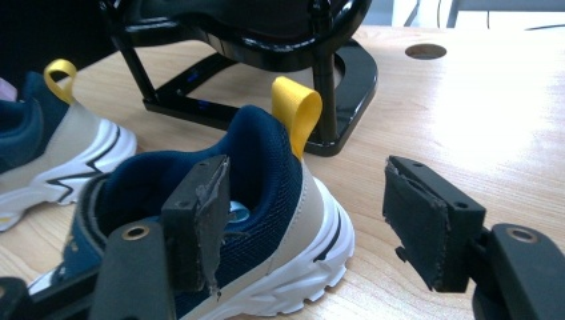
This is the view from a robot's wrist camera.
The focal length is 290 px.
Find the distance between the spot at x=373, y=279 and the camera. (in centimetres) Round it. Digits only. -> 17
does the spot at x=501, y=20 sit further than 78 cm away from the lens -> Yes
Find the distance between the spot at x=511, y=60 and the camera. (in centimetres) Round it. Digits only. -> 33
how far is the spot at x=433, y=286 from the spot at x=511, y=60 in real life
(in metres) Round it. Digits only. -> 0.37
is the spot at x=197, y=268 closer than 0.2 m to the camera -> Yes
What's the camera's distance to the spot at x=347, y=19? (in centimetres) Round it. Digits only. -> 19
